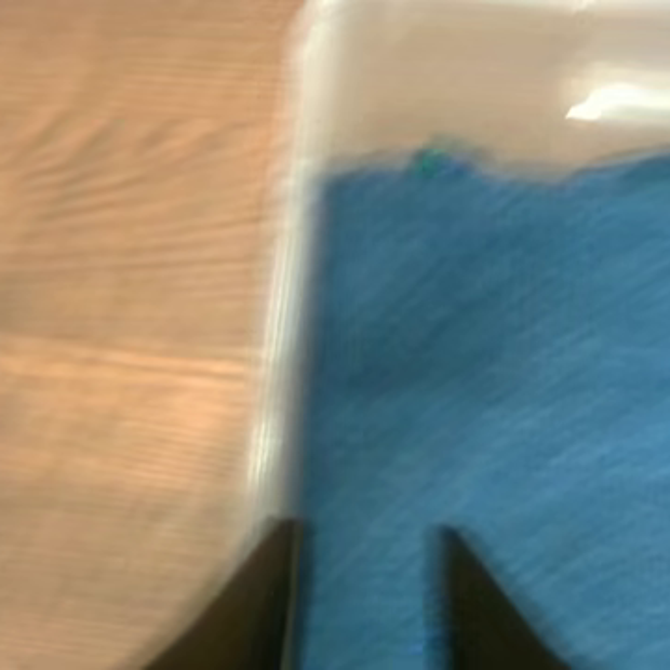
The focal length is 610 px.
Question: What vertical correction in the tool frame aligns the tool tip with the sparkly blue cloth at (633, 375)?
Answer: Down 5.9 centimeters.

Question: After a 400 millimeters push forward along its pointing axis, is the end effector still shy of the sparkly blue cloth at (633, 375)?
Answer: No.

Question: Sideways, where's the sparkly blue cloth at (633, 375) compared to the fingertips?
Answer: Right 11.8 centimeters.

